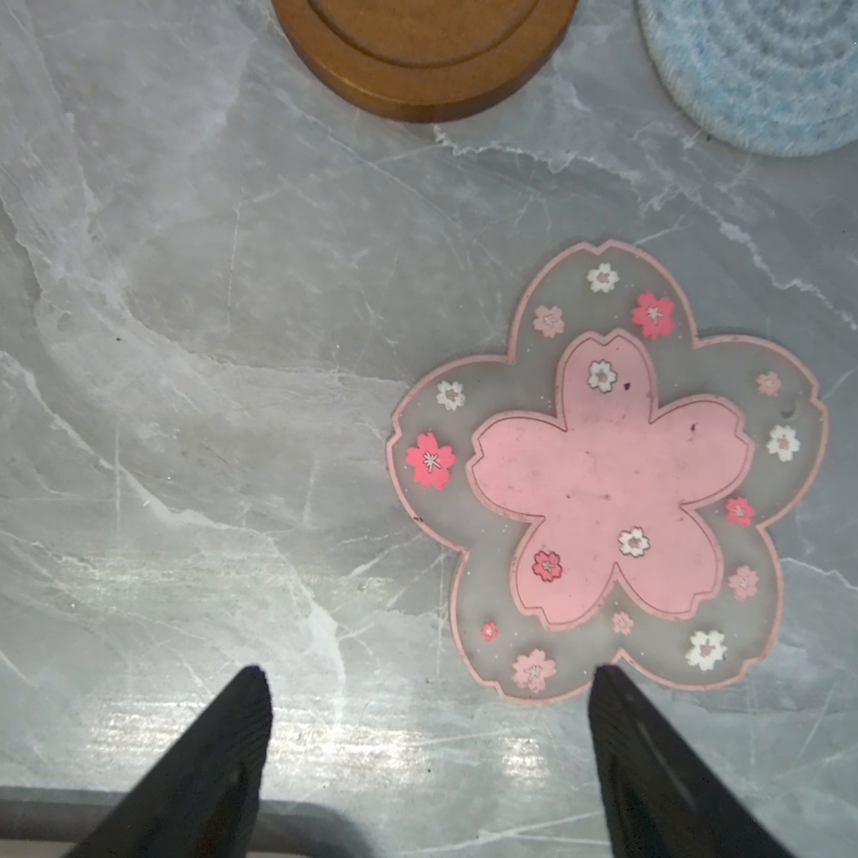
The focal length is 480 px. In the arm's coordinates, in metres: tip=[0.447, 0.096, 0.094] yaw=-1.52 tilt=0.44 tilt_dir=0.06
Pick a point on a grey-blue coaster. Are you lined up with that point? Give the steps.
Grey-blue coaster: at (791, 66)
Going straight down, the gripper lands at: (425, 558)
Offset right in the image ≈ 0.124 m
Offset up in the image ≈ 0.159 m
Image right, in the arm's axes = (cos(yaw), sin(yaw)) = (cos(-1.52), sin(-1.52)) = (0.051, -0.999)
Image up, in the arm's axes = (-sin(yaw), cos(yaw)) = (0.999, 0.051)
Move = offset right × image right + offset up × image up = 0.124 × (0.051, -0.999) + 0.159 × (0.999, 0.051) = (0.165, -0.116) m
New position = tip + move = (0.447, 0.096) + (0.165, -0.116) = (0.612, -0.020) m
Distance to move = √(0.165² + (-0.116)²) = 0.202 m
Lined up (within 0.02 m)? 0.202 ≥ 0.02, so no
